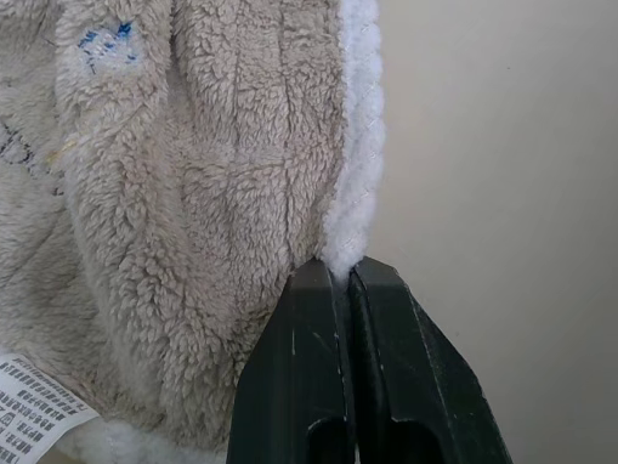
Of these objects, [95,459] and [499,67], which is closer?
[95,459]

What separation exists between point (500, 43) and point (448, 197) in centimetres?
4.4

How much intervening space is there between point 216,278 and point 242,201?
16 millimetres

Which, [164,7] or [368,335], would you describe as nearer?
[368,335]

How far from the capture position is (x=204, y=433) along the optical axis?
0.271 ft

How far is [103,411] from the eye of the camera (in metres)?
0.086

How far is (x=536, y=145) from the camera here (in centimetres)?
11.0

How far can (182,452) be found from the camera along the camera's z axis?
8.4 cm

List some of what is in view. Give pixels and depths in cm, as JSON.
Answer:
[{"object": "edging", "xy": [356, 180], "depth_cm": 9.6}]

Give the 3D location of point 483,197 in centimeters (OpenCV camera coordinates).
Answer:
(3.8, -0.8, 10.6)

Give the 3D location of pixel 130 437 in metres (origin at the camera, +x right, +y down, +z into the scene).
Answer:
(-0.032, 0.037, 0.085)

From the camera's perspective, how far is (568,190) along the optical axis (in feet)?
0.348

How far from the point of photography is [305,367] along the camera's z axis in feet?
0.209

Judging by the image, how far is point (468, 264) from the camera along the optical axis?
102 mm

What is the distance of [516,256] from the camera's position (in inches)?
4.03

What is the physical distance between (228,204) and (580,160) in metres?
0.079

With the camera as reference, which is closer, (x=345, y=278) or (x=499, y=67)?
(x=345, y=278)
